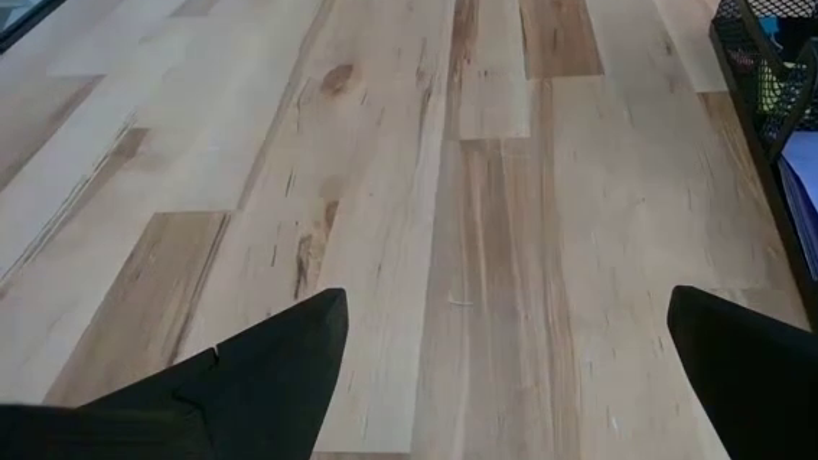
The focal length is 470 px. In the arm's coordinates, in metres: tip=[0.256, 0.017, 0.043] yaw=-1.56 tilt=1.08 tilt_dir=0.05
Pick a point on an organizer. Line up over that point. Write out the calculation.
Organizer: pixel (815, 26)
Where the gripper would land: (516, 400)
Gap right in the image ≈ 0.177 m
Gap up in the image ≈ 0.197 m
Image right, in the arm's axes = (cos(yaw), sin(yaw)) = (cos(-1.56), sin(-1.56)) = (0.011, -1.000)
Image up, in the arm's axes = (-sin(yaw), cos(yaw)) = (1.000, 0.011)
Move = gap right * image right + gap up * image up = 0.177 * (0.011, -1.000) + 0.197 * (1.000, 0.011) = (0.199, -0.175) m
Goal = tip + move = (0.256, 0.017) + (0.199, -0.175) = (0.455, -0.158) m
Length of the move = sqrt(0.199^2 + (-0.175)^2) = 0.265 m
Lined up before moving (within 0.02 m)? 0.265 >= 0.02, so no
